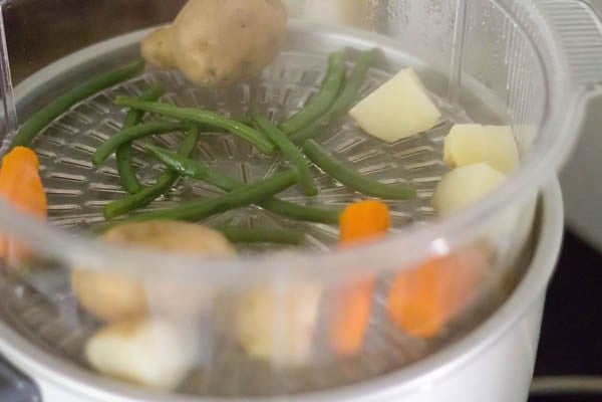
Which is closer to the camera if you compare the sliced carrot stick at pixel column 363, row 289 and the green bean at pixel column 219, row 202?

The sliced carrot stick

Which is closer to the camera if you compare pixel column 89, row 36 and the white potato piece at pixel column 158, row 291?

The white potato piece at pixel column 158, row 291

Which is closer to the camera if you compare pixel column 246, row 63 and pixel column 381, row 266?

Pixel column 381, row 266

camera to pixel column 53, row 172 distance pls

24.4 inches

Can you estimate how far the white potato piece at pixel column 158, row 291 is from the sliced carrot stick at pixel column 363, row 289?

2.9 inches

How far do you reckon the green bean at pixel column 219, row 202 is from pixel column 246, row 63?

3.7 inches

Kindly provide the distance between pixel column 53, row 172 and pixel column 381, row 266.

8.1 inches

